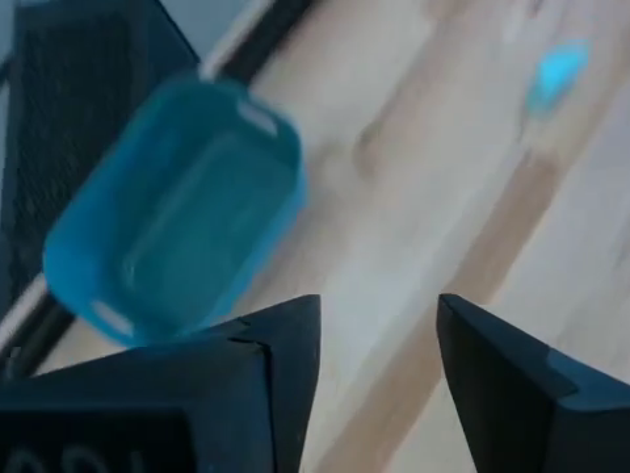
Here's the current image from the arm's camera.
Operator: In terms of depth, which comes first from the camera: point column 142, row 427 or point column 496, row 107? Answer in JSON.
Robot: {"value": "point column 142, row 427"}
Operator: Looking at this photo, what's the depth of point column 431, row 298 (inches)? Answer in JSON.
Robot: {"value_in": 10.5}
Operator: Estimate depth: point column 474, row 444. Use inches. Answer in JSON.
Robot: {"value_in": 3.2}
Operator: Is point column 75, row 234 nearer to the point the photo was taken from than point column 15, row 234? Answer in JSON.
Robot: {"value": true}
